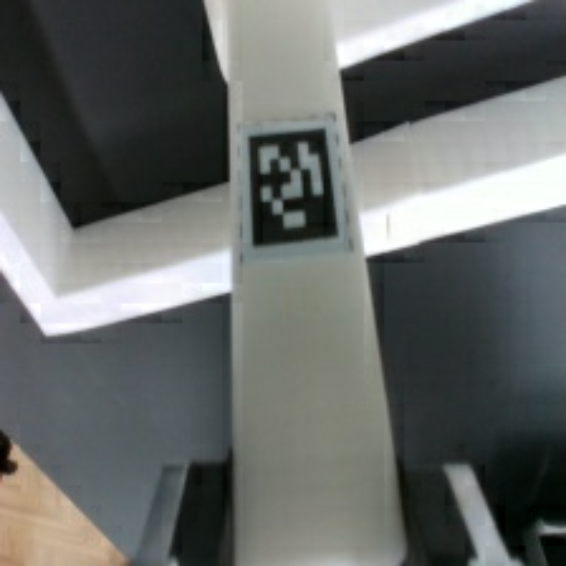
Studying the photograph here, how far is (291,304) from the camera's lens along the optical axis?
0.087 meters

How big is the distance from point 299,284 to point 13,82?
0.619 ft

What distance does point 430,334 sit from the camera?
30.2cm

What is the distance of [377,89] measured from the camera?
0.670 ft

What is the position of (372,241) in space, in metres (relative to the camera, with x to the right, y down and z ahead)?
(0.045, -0.011, 0.208)

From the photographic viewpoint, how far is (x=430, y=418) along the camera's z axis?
358mm

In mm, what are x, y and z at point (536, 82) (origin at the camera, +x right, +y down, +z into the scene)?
(126, -56, 202)

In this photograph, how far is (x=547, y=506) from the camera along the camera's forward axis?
45.1cm

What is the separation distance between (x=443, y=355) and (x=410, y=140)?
14.1 centimetres

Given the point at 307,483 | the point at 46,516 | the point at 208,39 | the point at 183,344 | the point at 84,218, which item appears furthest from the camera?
the point at 46,516

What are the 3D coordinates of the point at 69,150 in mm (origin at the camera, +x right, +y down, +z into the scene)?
(-120, -40, 221)

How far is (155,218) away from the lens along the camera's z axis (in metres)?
0.235

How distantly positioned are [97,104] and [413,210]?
16.4 cm

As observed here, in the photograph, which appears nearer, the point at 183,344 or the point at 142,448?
the point at 183,344

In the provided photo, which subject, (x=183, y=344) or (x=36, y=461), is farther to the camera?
(x=36, y=461)

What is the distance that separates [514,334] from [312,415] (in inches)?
10.89

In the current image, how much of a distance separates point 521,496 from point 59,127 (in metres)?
0.475

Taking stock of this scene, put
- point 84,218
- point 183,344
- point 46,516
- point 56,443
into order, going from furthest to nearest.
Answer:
point 46,516
point 56,443
point 183,344
point 84,218

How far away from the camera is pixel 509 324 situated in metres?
0.296

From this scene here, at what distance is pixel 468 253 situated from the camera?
0.261 meters

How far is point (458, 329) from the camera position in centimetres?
29.9

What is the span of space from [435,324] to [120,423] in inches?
10.84
